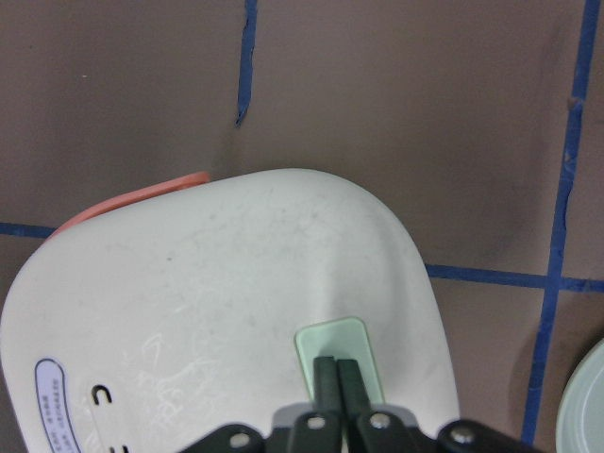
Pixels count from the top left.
Input: From the wrist cam's point of view, where is the mint-green button @ <326, 342> relative to the gripper's aim, horizontally and vertically?
Output: To line the gripper up with the mint-green button @ <326, 342>, it should move 0.2in to the left and 0.7in up.
